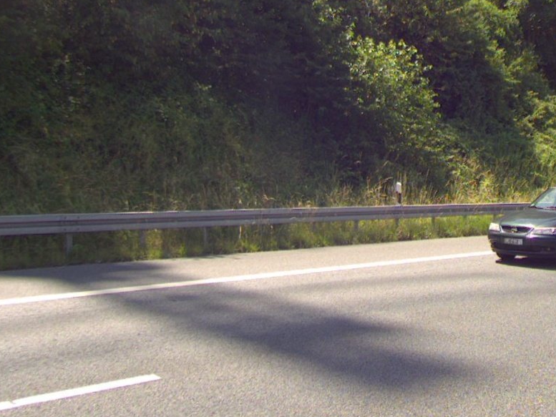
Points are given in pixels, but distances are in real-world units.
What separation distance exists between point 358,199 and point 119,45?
784cm

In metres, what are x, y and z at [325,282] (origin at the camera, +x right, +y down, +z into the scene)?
(0.67, 1.00, 9.94)

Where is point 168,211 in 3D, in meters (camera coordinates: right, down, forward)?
(-2.46, 0.06, 16.56)

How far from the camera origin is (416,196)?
2129 cm

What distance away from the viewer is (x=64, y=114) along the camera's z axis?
18.1 meters

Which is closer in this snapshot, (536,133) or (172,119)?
(172,119)

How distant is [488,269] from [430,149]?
519 inches

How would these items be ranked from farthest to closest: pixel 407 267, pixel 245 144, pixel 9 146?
pixel 245 144 > pixel 9 146 > pixel 407 267

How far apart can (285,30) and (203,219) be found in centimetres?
961

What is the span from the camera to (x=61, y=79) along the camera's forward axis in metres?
19.0

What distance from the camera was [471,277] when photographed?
33.7ft

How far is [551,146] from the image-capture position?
93.1ft

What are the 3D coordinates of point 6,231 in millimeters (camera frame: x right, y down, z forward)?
(-4318, 338, 11943)

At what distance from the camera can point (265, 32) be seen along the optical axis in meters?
23.8

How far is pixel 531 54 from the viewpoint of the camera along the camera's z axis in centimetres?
3303

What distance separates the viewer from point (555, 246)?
11.7m

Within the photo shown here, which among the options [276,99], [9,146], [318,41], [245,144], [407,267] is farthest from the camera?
[276,99]

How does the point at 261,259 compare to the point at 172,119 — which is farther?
the point at 172,119

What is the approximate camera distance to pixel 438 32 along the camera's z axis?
2695 centimetres

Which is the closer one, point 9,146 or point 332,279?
point 332,279

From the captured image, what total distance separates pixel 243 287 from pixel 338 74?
1447 centimetres

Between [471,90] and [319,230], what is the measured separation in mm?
15282

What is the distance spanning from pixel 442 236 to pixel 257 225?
17.3 ft
